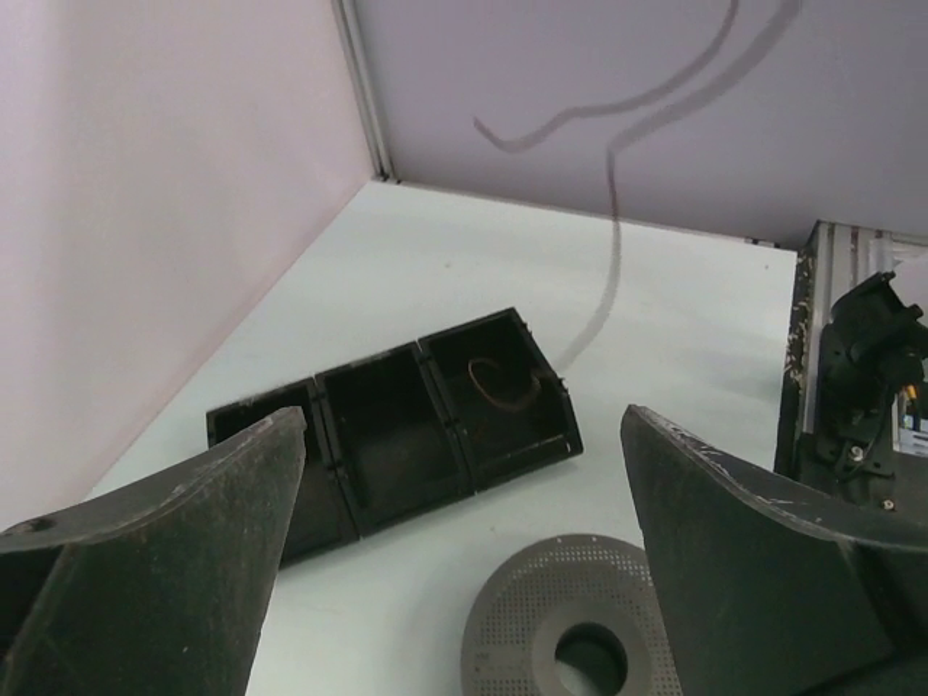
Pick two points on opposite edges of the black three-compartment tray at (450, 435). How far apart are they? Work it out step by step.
Actual span ≈ 18.1 cm
Opposite edges: (367, 358), (421, 513)
Span in pixels = sqrt((421 - 367)^2 + (513 - 358)^2) = 164 px
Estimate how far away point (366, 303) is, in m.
0.81
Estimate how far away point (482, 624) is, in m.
0.46
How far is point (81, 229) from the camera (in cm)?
58.3
